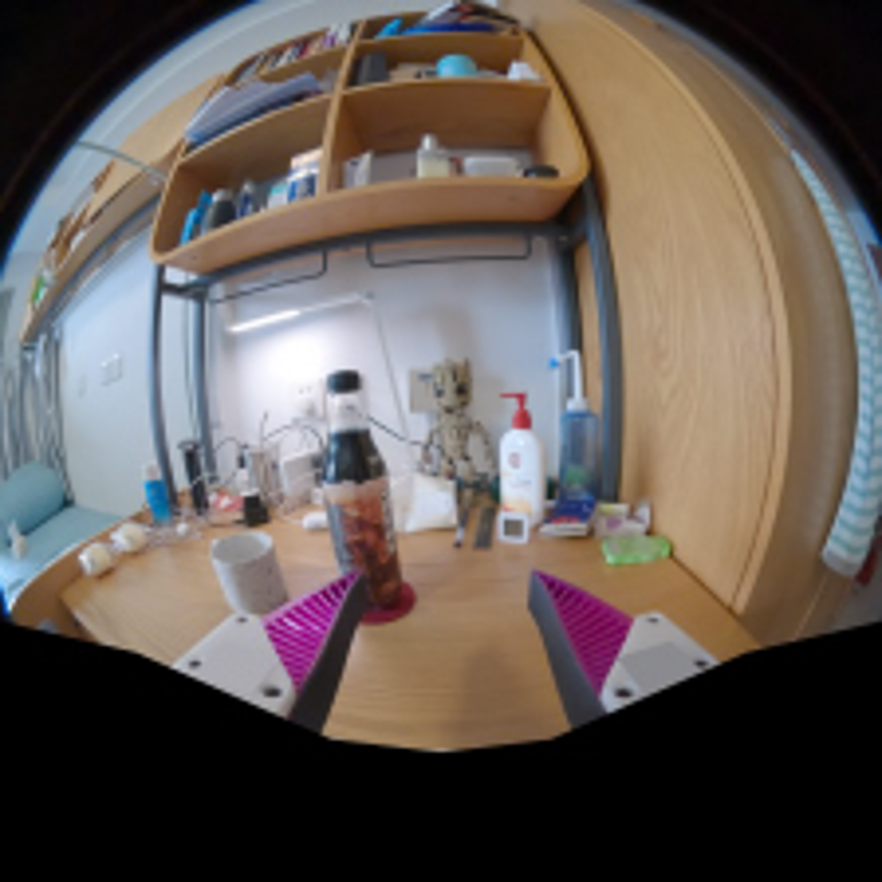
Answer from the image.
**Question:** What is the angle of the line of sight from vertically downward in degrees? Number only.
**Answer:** 78

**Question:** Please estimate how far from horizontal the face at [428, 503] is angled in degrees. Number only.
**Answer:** 67

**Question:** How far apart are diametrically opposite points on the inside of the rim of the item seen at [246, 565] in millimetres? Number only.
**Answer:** 78

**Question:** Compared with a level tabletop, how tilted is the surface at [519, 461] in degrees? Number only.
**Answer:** 86

